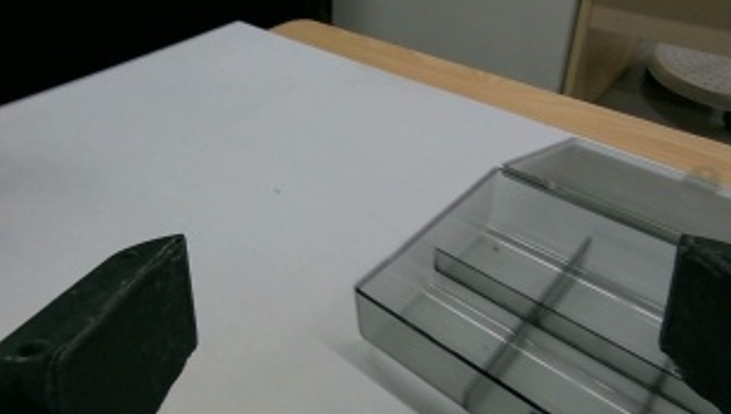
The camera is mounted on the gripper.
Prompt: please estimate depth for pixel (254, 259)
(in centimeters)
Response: 30.6 centimeters

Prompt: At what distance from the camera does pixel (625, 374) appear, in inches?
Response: 8.7 inches

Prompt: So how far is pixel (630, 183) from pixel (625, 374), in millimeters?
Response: 168 millimeters

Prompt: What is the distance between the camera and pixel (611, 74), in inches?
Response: 67.8 inches

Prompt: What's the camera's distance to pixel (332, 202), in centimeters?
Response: 34.5 centimeters

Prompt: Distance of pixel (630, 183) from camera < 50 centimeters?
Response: Yes

